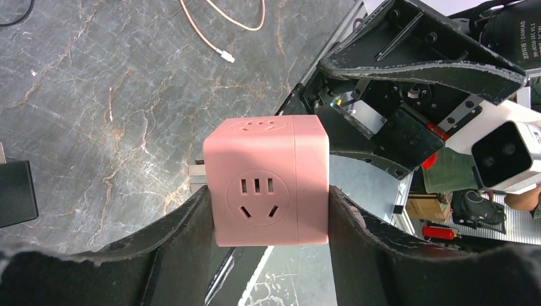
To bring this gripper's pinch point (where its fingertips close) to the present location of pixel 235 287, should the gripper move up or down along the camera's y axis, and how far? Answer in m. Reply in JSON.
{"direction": "down", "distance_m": 0.158}

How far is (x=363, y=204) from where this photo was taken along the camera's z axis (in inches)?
25.97

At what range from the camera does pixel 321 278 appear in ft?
1.682

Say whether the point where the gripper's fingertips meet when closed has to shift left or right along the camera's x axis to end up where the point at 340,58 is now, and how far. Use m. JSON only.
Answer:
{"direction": "right", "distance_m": 0.043}

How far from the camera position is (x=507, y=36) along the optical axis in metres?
0.184

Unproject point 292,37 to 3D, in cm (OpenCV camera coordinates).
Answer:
(3.1, -20.3, 48.0)

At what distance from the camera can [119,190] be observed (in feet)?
0.878

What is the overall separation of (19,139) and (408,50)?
0.297 meters

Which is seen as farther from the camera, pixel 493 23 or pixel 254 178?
pixel 493 23

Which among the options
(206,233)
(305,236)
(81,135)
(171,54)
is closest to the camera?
(206,233)

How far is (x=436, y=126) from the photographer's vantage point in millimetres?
231

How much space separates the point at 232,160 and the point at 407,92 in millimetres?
181

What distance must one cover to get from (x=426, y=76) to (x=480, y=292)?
6.51 inches

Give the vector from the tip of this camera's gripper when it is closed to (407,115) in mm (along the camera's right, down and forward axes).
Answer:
(116, -52, 88)

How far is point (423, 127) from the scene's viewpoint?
0.235m

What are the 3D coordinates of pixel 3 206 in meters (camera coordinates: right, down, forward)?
(-0.185, 0.036, 0.186)

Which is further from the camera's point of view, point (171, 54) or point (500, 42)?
point (171, 54)

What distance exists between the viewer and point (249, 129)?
0.145m

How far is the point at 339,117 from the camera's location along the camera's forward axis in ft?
0.885

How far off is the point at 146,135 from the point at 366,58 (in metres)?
0.228

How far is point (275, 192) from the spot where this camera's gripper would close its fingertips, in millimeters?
19

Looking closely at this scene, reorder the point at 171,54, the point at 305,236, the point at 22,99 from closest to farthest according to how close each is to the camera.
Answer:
the point at 305,236, the point at 22,99, the point at 171,54

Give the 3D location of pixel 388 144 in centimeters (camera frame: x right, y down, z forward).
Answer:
(10.8, -0.9, 26.3)

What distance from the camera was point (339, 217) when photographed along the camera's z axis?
0.355 feet

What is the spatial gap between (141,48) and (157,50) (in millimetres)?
17

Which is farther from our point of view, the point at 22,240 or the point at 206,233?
the point at 22,240

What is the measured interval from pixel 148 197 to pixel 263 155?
0.692 feet
